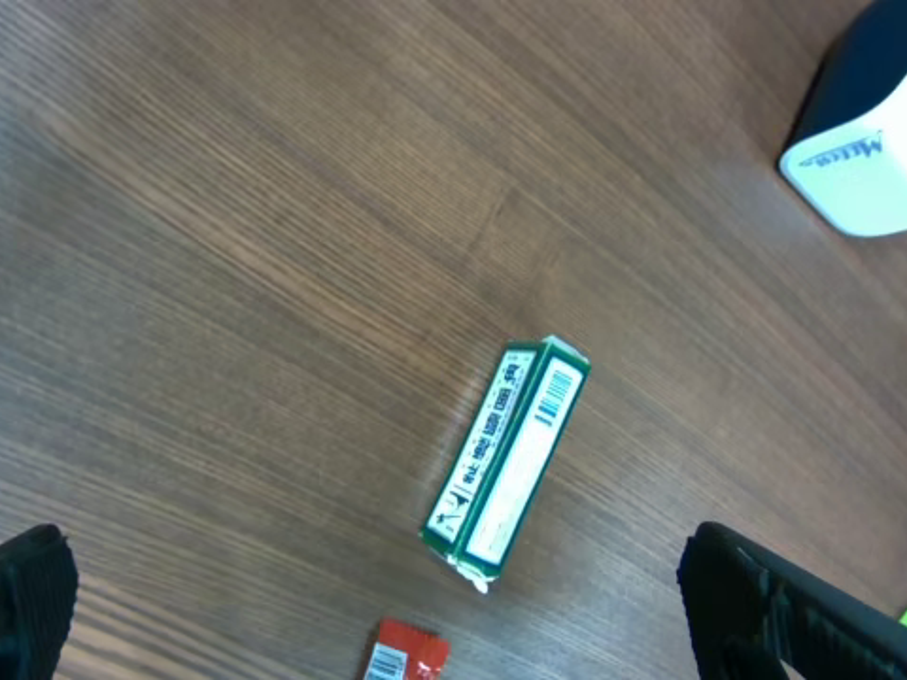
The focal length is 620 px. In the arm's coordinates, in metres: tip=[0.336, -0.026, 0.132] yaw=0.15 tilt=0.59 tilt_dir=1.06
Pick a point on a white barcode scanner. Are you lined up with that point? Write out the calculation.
White barcode scanner: at (881, 161)
Spot straight below the gripper: (229, 429)
Error right in the image ≈ 0.317 m
Error up in the image ≈ 0.127 m
Image right, in the arm's axes = (cos(yaw), sin(yaw)) = (cos(0.15), sin(0.15)) = (0.989, 0.149)
Image up, in the arm's axes = (-sin(yaw), cos(yaw)) = (-0.149, 0.989)
Move = error right × image right + error up × image up = 0.317 × (0.989, 0.149) + 0.127 × (-0.149, 0.989) = (0.295, 0.173) m
Target = tip + move = (0.336, -0.026) + (0.295, 0.173) = (0.631, 0.147) m
Distance to move = √(0.295² + 0.173²) = 0.342 m
Lined up (within 0.02 m)? 0.342 ≥ 0.02, so no
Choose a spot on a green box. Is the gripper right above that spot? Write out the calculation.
Green box: at (479, 512)
Spot straight below the gripper: (229, 429)
Error right in the image ≈ 0.090 m
Error up in the image ≈ -0.032 m
Image right, in the arm's axes = (cos(yaw), sin(yaw)) = (cos(0.15), sin(0.15)) = (0.989, 0.149)
Image up, in the arm's axes = (-sin(yaw), cos(yaw)) = (-0.149, 0.989)
Move = error right × image right + error up × image up = 0.090 × (0.989, 0.149) + (-0.032) × (-0.149, 0.989) = (0.094, -0.018) m
Target = tip + move = (0.336, -0.026) + (0.094, -0.018) = (0.430, -0.044) m
Distance to move = √(0.094² + (-0.018)²) = 0.096 m
Lined up (within 0.02 m)? 0.096 ≥ 0.02, so no
